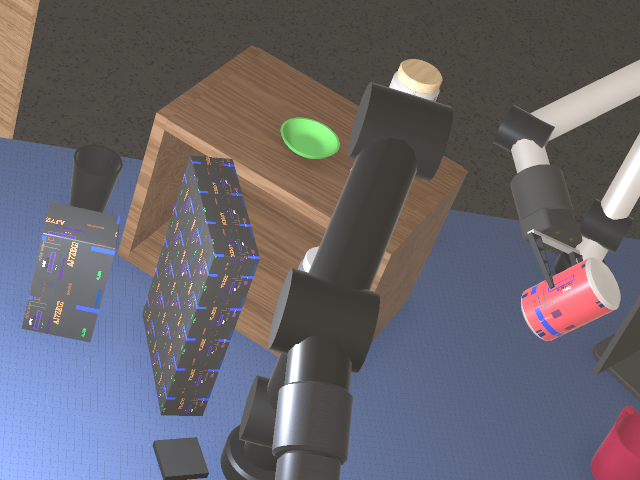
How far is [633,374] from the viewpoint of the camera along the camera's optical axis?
2048mm

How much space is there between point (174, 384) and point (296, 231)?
1.394ft

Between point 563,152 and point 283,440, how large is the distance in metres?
2.675

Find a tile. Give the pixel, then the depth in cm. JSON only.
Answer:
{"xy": [180, 459], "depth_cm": 167.9}

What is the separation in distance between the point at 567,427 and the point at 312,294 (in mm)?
781

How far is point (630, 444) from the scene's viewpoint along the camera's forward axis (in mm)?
1911

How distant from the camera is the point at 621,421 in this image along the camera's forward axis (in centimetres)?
187.3

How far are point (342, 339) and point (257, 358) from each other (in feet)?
1.973

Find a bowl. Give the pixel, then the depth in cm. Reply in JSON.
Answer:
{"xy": [309, 138], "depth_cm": 182.0}

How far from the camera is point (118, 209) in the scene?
199.7cm

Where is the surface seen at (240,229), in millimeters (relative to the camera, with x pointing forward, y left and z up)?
(1607, 92, 12)

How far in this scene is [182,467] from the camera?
5.482 feet

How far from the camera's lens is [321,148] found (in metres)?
1.811

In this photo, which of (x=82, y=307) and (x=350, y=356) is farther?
(x=82, y=307)

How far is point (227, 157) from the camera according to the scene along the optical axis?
5.739ft

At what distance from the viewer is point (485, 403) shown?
1.924 meters

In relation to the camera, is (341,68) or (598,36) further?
(598,36)

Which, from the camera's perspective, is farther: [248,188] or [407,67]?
[248,188]

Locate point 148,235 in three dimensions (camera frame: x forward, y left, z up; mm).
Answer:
(1943, 239, 6)
